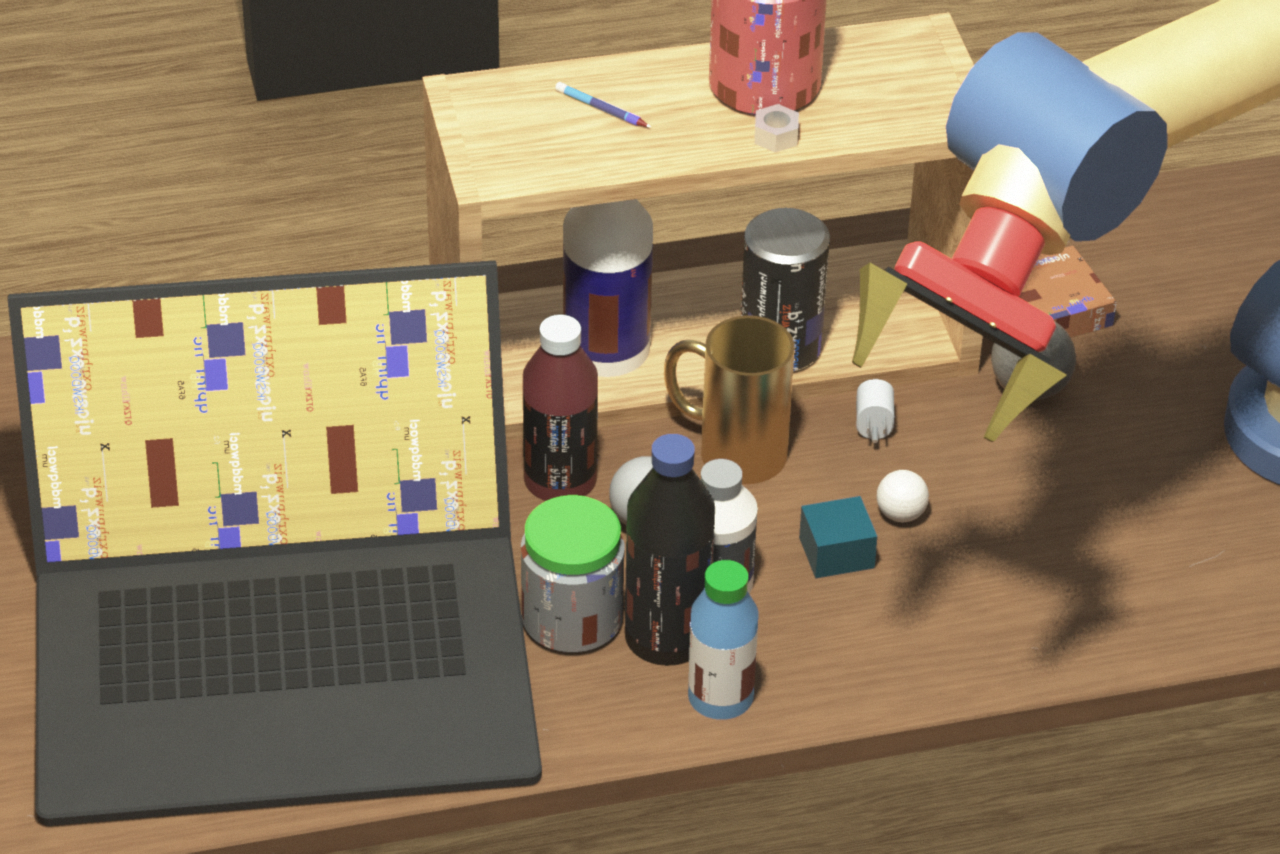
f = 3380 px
<question>Guess how far the surface at [639, 839] is from the lens. In centimetres, please. Roughly is fine. Say it as you would aloud.</question>
<answer>three hundred forty-five centimetres</answer>
<question>Can you tell if the bottle located at [723, 644] is more than 110 centimetres away from the camera? Reply YES or NO.</question>
<answer>YES</answer>
<question>How far into the scene is the nut located at [776, 128], counting from the camera? In centimetres, please. Roughly is fine. Say it as you would aloud.</question>
<answer>two hundred fifty-one centimetres</answer>
<question>If I'm looking through this camera, how far away is the mug located at [741, 394]? In centimetres, please. Roughly is fine. Say it as you would aloud.</question>
<answer>two hundred fifty-five centimetres</answer>
